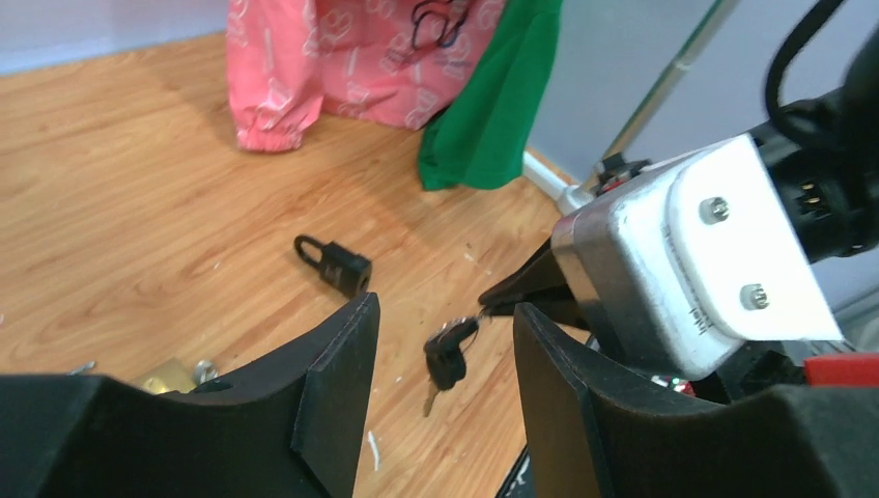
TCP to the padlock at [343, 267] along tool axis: 192 millimetres
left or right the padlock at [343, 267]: left
